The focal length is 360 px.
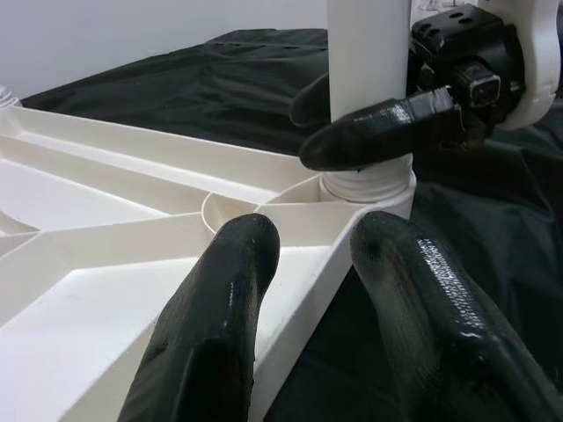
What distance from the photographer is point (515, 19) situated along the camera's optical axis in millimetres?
149

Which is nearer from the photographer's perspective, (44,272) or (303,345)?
(303,345)

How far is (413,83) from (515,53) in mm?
45

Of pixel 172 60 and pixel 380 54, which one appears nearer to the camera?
pixel 380 54

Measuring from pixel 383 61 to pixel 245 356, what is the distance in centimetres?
13.8

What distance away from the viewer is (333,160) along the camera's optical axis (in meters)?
0.167

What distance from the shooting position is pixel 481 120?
167mm

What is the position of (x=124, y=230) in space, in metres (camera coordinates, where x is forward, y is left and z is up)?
(0.214, 0.097, -0.011)

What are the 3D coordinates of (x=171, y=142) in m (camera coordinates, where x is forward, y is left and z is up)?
(0.282, 0.090, 0.055)

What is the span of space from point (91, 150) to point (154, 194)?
0.458ft

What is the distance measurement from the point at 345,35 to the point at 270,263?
0.112 m

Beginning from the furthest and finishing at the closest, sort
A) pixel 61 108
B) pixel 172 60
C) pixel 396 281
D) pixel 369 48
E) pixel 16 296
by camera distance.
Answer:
pixel 172 60 > pixel 61 108 > pixel 16 296 > pixel 369 48 > pixel 396 281

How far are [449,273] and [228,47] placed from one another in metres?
0.751

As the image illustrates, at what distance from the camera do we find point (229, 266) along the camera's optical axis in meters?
0.070

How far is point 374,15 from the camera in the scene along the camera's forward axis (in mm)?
144

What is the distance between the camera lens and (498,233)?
0.700ft

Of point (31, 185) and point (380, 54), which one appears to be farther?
point (31, 185)

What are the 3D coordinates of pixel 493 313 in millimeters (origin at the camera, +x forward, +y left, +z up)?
(59, -35, -17)

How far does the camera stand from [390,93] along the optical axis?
0.528ft

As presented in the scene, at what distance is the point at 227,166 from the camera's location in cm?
26.2

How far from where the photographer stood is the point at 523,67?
156 millimetres

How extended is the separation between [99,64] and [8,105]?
0.161 metres

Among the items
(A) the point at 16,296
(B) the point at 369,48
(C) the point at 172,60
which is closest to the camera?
(B) the point at 369,48
